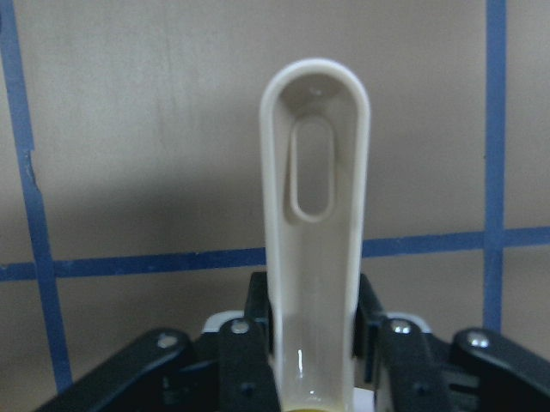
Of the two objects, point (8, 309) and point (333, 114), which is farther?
point (8, 309)

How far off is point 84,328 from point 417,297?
0.591 feet

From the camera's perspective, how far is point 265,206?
13.3 cm

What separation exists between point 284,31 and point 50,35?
0.395 feet

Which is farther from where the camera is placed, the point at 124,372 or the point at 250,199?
the point at 250,199

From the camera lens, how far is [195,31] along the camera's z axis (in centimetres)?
20.2

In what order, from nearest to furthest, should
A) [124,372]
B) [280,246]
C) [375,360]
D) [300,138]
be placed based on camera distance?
[124,372], [375,360], [280,246], [300,138]

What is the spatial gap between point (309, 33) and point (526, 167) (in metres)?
0.132

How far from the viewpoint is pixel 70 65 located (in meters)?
0.205

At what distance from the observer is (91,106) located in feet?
0.677

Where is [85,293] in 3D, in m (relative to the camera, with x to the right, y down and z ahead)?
(-0.105, 0.048, 0.215)

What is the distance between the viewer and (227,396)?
0.080m

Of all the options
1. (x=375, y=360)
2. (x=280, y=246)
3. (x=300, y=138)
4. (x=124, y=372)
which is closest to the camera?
(x=124, y=372)

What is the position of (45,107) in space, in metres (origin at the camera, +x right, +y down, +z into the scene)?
(-0.122, -0.051, 0.207)

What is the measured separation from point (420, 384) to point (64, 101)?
8.23 inches

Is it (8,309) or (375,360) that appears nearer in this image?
(375,360)

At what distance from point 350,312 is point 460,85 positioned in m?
0.138

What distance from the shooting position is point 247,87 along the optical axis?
0.669 ft

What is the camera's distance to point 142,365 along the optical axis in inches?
3.58

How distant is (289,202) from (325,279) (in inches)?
1.31

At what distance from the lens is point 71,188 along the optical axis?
0.210 metres

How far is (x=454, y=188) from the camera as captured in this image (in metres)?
0.207

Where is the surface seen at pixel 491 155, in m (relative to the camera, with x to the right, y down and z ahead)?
(0.110, -0.025, 0.206)
